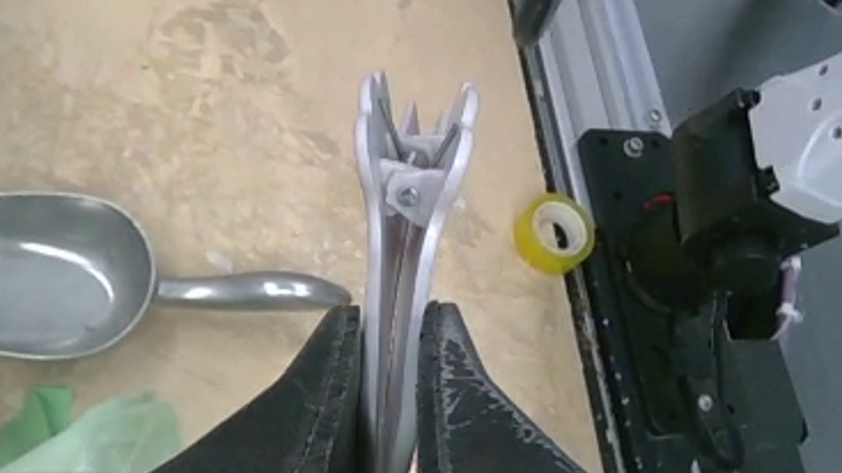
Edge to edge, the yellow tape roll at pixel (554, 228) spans 4.9 cm.
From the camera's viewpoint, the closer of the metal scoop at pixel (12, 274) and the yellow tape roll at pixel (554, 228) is the metal scoop.
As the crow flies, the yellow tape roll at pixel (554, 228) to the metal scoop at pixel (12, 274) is 30.4 cm.
